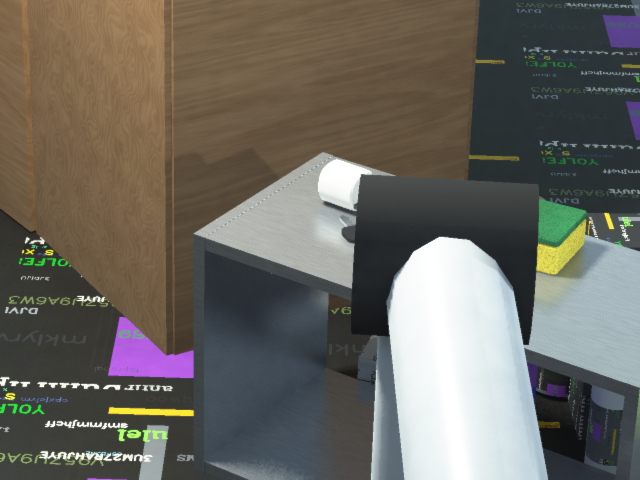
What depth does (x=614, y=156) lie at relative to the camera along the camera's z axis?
2567 millimetres

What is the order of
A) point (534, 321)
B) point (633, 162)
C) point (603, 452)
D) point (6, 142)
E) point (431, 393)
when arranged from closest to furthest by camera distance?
1. point (431, 393)
2. point (534, 321)
3. point (603, 452)
4. point (6, 142)
5. point (633, 162)

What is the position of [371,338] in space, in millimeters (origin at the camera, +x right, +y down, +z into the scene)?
(51, 97, 2098)

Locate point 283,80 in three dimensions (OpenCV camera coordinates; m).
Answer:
(-0.035, -0.154, 2.060)

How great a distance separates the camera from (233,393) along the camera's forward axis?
1.955m

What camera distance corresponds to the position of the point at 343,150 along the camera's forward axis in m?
2.138

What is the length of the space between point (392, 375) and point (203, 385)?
0.515m

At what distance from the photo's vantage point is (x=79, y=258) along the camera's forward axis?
226.4 centimetres

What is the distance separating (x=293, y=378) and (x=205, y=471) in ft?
0.483

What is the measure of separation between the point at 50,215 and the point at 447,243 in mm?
1025

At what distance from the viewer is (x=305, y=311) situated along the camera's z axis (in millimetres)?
2027

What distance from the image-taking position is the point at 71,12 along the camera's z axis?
7.005ft

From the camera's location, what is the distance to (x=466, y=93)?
2.195 meters

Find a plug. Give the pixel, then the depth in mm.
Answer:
[341,184], 1874 mm

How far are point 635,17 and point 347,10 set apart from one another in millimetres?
992

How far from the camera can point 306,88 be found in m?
2.080

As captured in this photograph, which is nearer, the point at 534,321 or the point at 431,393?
the point at 431,393

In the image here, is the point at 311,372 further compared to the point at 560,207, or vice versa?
the point at 311,372
